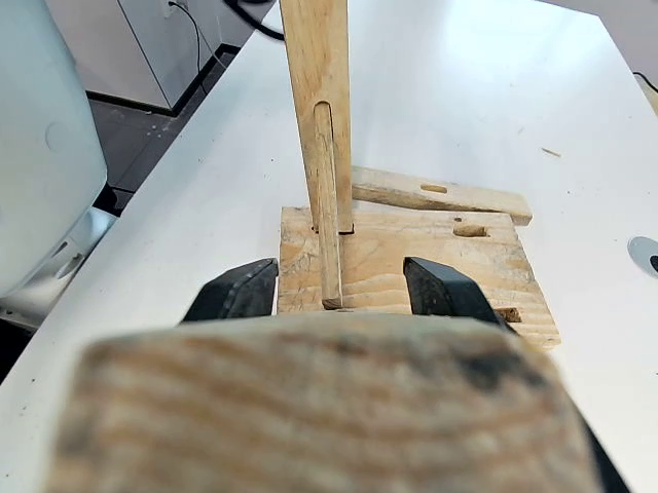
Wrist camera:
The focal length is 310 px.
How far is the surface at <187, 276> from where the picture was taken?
roughly 28.2 centimetres
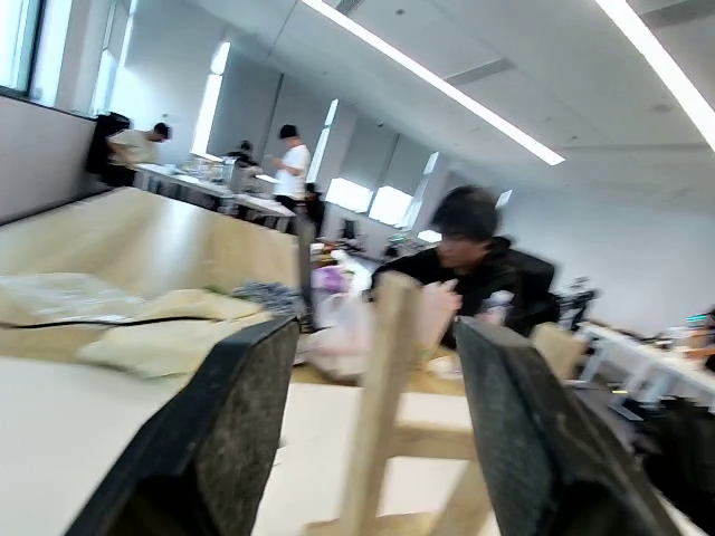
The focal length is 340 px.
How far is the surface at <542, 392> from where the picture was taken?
roughly 6.1 centimetres
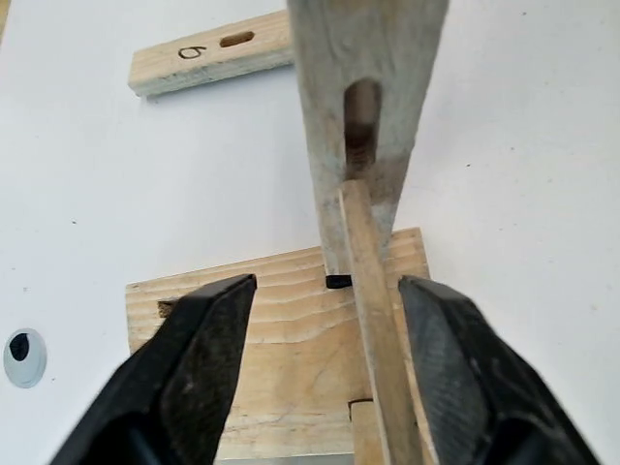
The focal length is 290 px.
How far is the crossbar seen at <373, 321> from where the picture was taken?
roughly 7.6 centimetres
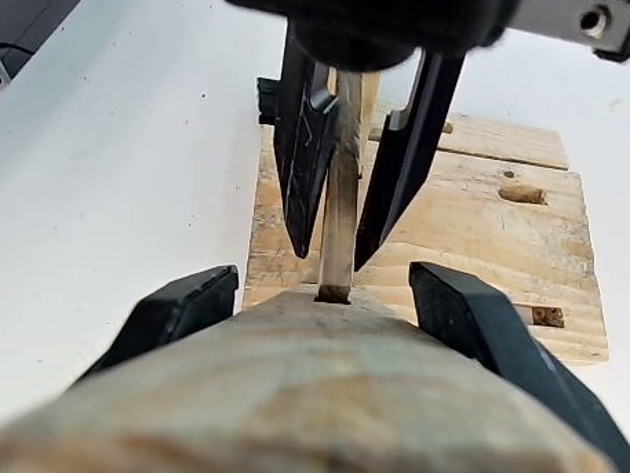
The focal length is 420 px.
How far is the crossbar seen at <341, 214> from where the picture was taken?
roughly 13.6 centimetres
